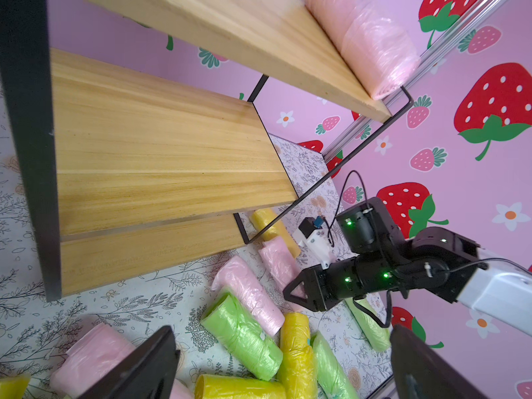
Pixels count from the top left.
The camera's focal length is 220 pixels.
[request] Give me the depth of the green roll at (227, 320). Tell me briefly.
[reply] Looking through the camera, the green roll at (227, 320) is about 33 cm away.
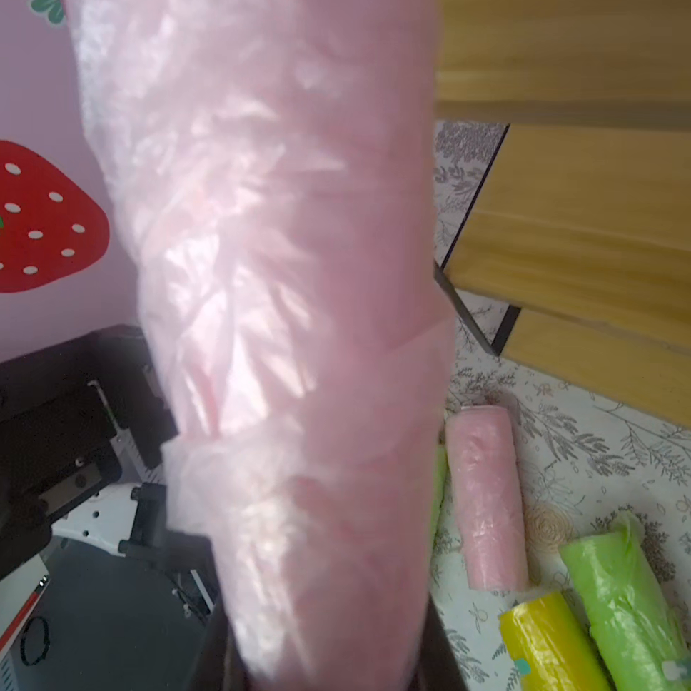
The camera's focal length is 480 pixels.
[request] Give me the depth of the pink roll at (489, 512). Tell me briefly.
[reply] Looking through the camera, the pink roll at (489, 512) is about 40 cm away.
